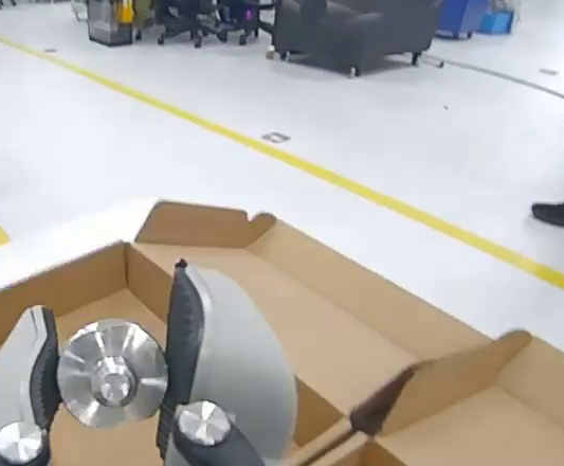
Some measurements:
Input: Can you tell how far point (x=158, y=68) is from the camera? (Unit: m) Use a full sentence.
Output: The range from the camera to point (x=158, y=68) is 3.532 m.
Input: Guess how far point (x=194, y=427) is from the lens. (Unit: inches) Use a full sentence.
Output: From the viewpoint of this photo, point (x=194, y=427) is 3.3 in away.
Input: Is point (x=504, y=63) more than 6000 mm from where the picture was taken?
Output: Nope
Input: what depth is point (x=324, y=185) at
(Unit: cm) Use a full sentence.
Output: From the viewpoint of this photo, point (x=324, y=185) is 217.1 cm away.
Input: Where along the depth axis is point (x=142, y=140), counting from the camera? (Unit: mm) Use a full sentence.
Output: The range from the camera to point (x=142, y=140) is 2434 mm.
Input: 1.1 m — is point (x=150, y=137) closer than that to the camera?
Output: Nope
